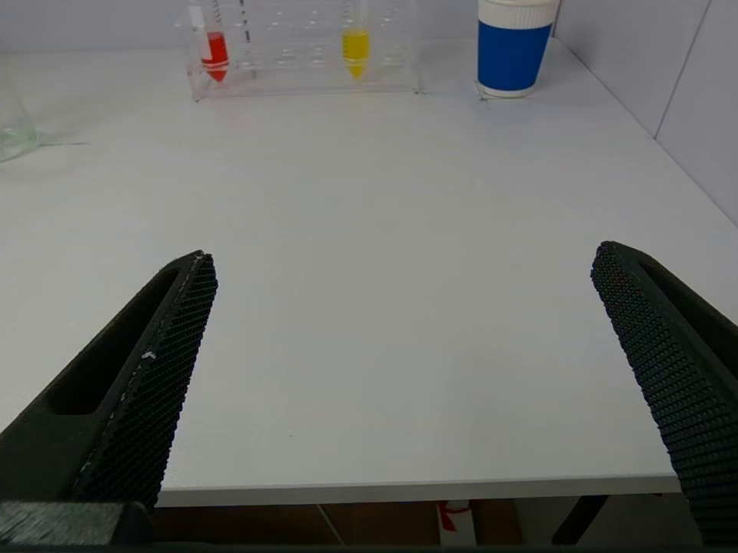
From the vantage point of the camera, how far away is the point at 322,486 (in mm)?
213

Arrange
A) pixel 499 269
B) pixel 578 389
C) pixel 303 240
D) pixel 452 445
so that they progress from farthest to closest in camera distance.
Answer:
pixel 303 240 > pixel 499 269 > pixel 578 389 > pixel 452 445

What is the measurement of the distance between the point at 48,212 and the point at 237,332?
0.20 meters

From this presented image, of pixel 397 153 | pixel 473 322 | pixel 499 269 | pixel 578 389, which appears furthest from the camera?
pixel 397 153

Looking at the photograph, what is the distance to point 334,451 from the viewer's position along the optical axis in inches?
8.84

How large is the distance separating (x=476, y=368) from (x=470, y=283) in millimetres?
64

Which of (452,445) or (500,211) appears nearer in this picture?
(452,445)

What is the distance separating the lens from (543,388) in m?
0.25

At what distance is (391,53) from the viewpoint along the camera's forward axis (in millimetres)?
511

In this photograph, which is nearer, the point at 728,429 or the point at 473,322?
the point at 728,429

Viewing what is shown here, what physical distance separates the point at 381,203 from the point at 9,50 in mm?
612

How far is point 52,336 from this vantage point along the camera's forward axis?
0.913 ft

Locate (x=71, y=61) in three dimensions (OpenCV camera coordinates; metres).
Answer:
(-0.372, -0.270, 0.623)

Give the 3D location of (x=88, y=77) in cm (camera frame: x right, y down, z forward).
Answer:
(-32.6, -23.1, 57.9)

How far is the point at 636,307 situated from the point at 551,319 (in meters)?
0.18

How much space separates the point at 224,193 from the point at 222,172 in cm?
3.3

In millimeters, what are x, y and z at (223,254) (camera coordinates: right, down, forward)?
(-96, -14, 328)

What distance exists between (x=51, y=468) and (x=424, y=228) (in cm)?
29.7

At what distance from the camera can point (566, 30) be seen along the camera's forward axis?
2.023 ft

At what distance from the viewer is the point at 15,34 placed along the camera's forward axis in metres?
0.64

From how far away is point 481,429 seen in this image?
0.23 meters

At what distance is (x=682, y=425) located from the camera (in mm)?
88

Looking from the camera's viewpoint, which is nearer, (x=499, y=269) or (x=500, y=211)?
(x=499, y=269)
